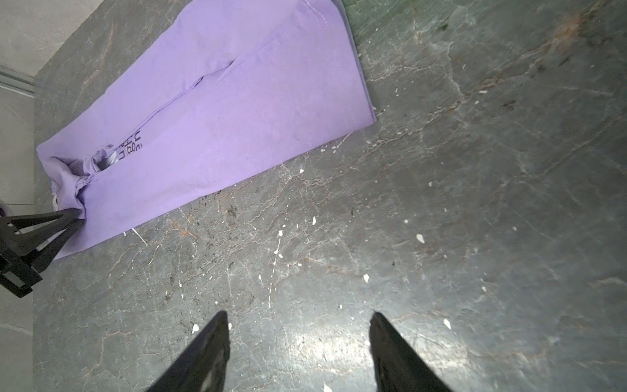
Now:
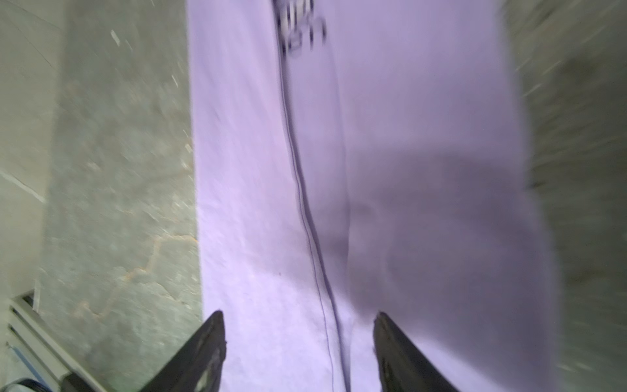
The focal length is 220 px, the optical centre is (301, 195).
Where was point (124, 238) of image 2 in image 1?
[84, 345]
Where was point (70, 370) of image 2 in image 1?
out of view
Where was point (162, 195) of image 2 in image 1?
[101, 309]
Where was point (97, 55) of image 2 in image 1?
hidden
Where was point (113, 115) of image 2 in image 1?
[69, 263]
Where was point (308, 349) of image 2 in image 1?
hidden
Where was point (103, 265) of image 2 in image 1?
[74, 370]
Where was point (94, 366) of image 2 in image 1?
out of view
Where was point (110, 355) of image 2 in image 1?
out of view
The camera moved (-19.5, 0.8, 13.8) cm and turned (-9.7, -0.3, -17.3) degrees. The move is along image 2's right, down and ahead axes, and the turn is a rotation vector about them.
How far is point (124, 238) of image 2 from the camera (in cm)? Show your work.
Match in image 1: (84, 345)
Lens distortion: small, but non-square pixels can throw off triangulation
Depth ≈ 24.5 cm
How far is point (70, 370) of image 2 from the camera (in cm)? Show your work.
Match in image 1: out of view, so can't triangulate
Depth ≈ 28.1 cm
